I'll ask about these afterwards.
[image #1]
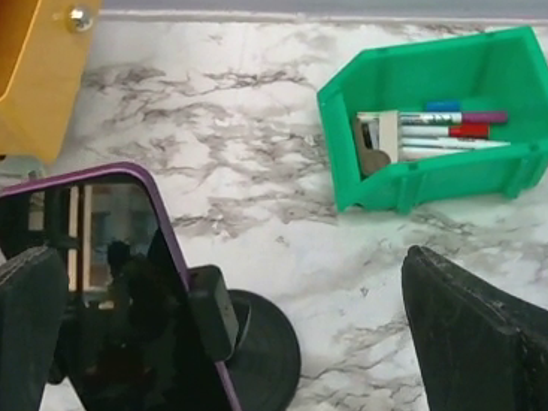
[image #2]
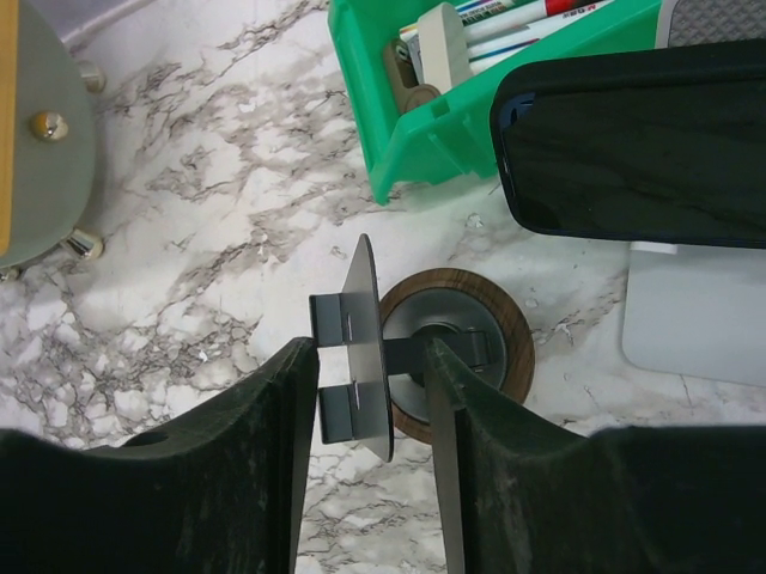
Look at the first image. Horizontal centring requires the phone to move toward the right.
